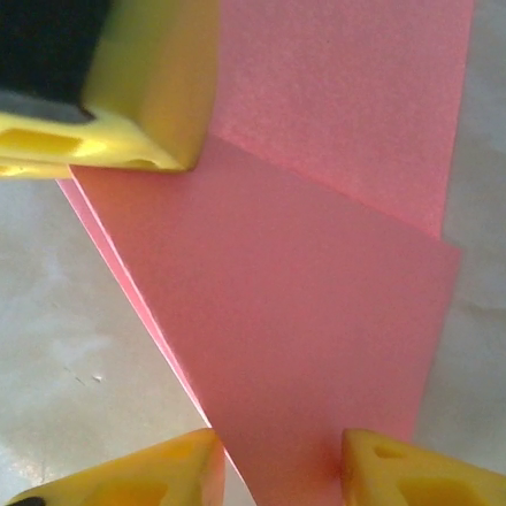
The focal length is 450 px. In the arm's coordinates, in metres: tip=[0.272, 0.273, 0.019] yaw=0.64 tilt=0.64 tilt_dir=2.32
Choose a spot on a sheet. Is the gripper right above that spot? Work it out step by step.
Sheet: pixel (292, 311)
Going straight down, the gripper lands at: (284, 450)
Offset right in the picture ≈ 0.001 m
Offset up in the picture ≈ 0.029 m
Picture right, in the arm's axes = (cos(yaw), sin(yaw)) = (cos(0.64), sin(0.64)) = (0.802, 0.597)
Picture up, in the arm's axes = (-sin(yaw), cos(yaw)) = (-0.597, 0.802)
Move = offset right × picture right + offset up × picture up = 0.001 × (0.802, 0.597) + 0.029 × (-0.597, 0.802) = (-0.017, 0.024) m
Target = tip + move = (0.272, 0.273) + (-0.017, 0.024) = (0.255, 0.297) m
Length of the move = √((-0.017)² + 0.024²) = 0.029 m
Lined up (within 0.02 m)? 0.029 ≥ 0.02, so no
